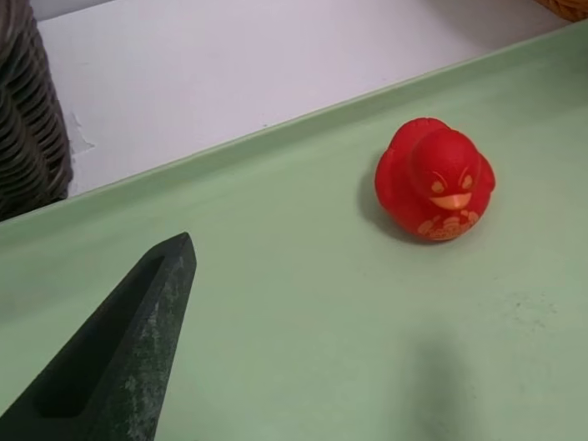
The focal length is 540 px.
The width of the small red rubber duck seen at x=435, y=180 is 4.5 centimetres.
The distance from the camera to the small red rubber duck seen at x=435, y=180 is 18.9 centimetres.
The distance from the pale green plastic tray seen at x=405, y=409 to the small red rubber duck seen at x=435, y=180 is 8.0 centimetres.
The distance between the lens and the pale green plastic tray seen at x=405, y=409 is 18.1 centimetres.
